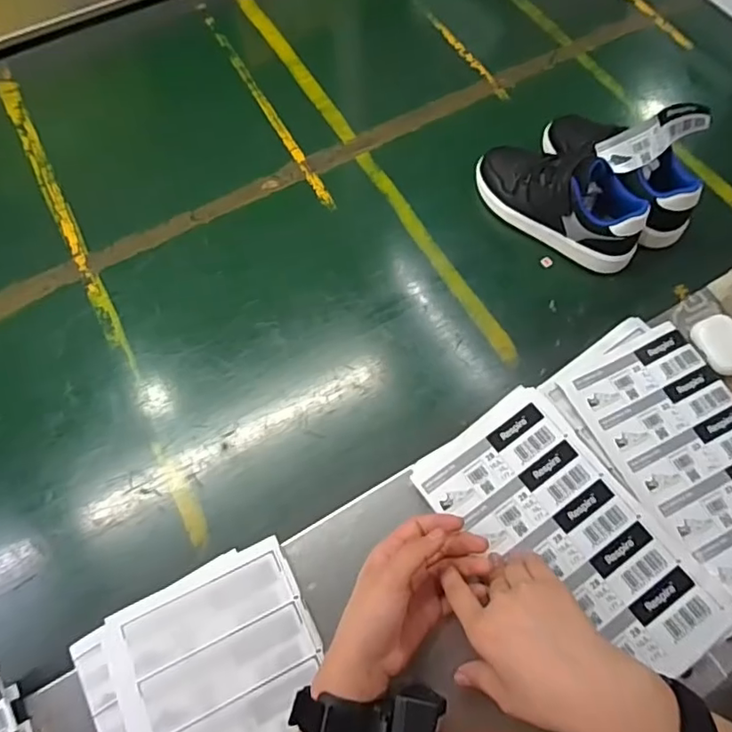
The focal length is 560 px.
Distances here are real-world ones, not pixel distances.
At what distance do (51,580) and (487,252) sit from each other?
543 millimetres

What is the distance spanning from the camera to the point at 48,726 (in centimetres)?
44.2

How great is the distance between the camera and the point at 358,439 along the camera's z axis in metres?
0.537

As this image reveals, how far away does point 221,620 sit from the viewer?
17.57 inches

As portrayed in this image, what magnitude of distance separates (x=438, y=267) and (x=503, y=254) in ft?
0.266

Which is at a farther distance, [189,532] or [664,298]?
[664,298]

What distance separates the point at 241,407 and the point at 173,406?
2.62 inches

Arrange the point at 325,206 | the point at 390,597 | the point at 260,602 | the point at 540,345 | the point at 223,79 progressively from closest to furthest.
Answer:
the point at 390,597, the point at 260,602, the point at 540,345, the point at 325,206, the point at 223,79

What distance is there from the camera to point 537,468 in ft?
1.606

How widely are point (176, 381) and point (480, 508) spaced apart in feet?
1.049

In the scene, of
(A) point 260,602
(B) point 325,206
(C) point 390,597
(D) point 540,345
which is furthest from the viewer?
(B) point 325,206

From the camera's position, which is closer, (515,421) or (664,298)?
(515,421)

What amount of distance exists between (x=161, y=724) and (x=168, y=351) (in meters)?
0.329

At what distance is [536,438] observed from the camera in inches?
19.54

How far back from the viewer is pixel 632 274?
0.616 meters

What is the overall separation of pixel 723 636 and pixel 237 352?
1.602ft

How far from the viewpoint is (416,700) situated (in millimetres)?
383

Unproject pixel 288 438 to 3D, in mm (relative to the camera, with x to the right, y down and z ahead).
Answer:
(-75, 69, 544)

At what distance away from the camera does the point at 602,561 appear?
0.455 m

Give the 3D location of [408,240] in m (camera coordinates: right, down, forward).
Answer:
(0.048, -0.142, 0.632)

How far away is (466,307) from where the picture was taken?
601 mm

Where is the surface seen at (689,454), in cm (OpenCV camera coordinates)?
(28.9, 7.8, 49.6)

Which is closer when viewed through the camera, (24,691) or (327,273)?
(24,691)
